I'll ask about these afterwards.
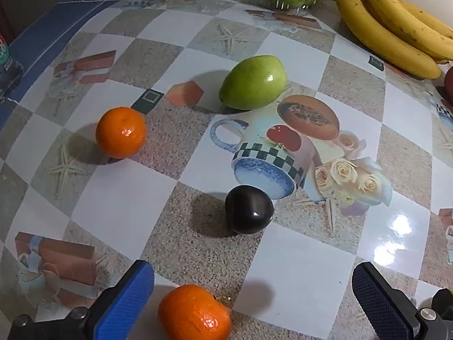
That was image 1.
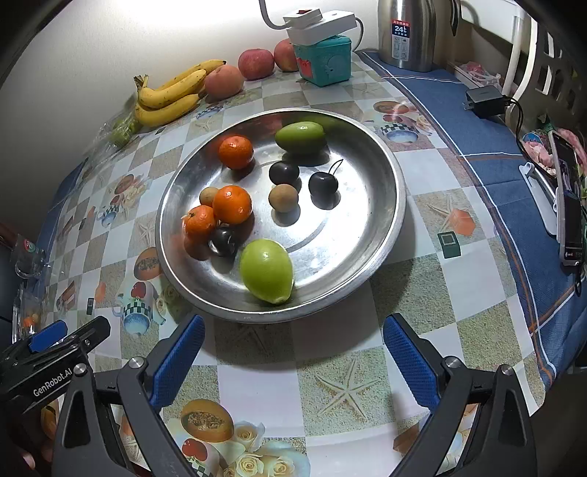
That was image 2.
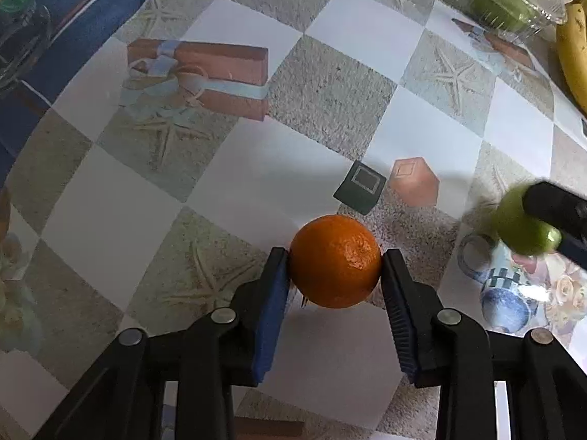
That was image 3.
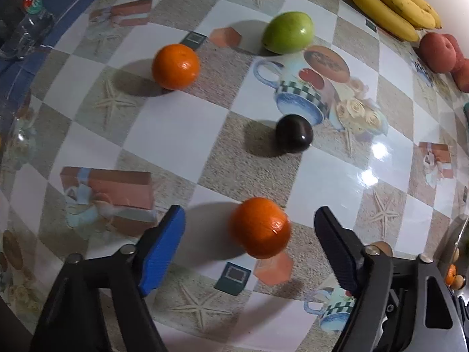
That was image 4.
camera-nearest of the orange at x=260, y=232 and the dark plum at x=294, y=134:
the orange
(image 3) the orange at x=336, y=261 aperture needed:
3 cm
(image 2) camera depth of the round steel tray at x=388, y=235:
15 cm
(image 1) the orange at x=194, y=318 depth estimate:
10 cm
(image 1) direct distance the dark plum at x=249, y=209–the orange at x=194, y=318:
7 cm
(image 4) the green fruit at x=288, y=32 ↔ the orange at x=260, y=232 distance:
15 cm
